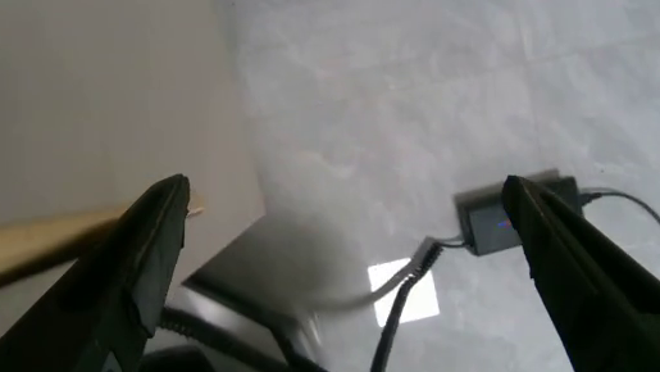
Work out how far the surface at column 474, row 344 is from the surface at column 583, row 134. Measure in inches.
approx. 17.3 in
Estimate the distance that separates the surface at column 296, row 225 and the surface at column 372, row 27. Measure in inches.
approx. 14.8 in
please estimate depth for the surface at column 290, row 153
Measure in inches.
approx. 29.7 in
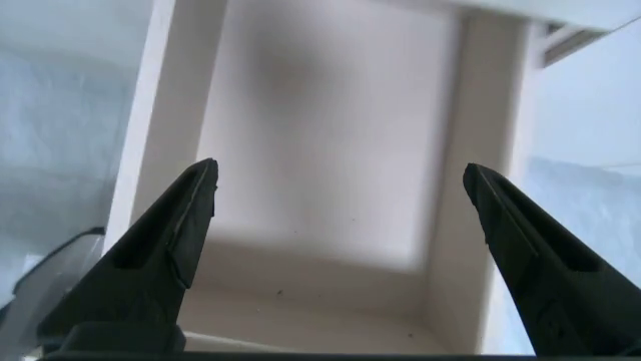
Work out how far the surface at column 155, row 157 is from the surface at column 149, row 54. Measure in inches.
approx. 3.8 in
Estimate the distance that separates the surface at column 83, row 209 and the surface at column 458, row 214. Measure in inches.
approx. 32.0 in
please estimate depth for the surface at column 83, row 209
Measure in inches.
approx. 30.1 in
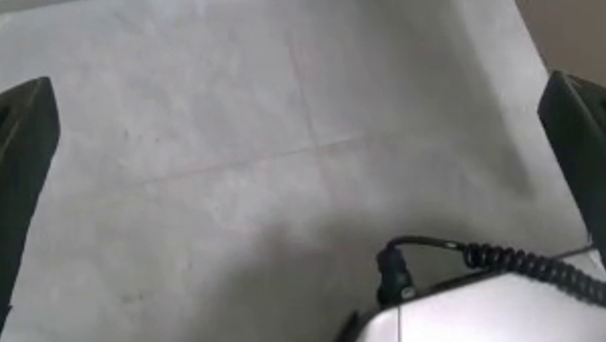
Work out how far the surface at column 318, row 304 is from the surface at column 312, row 189. Measure in inches.
approx. 5.5 in
Estimate the distance that separates the surface at column 554, row 340 and the surface at column 382, row 268. Measure in inches.
approx. 5.8 in
please estimate depth for the surface at column 554, row 340
Measure in inches.
approx. 21.7 in
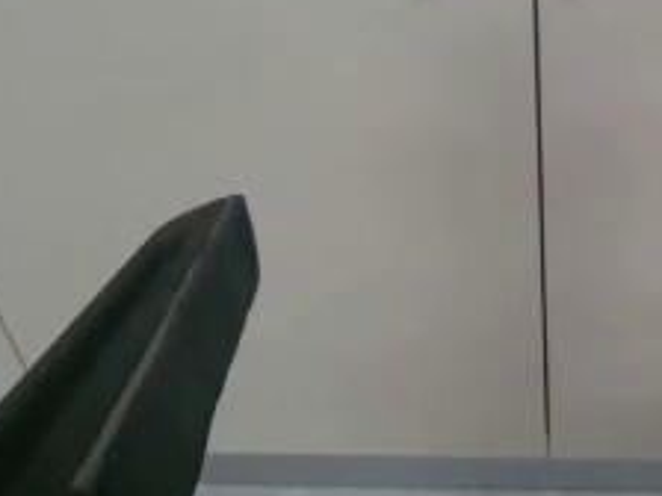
Work out how far the surface at column 536, row 42 is from the surface at column 551, row 205. Measure in inches.
approx. 4.5 in
Estimate the distance that separates the surface at column 16, row 169 and the surface at column 512, row 485. Measure in inches.
approx. 19.0 in
please estimate depth for the surface at column 409, row 237
Measure in inches.
approx. 25.2 in
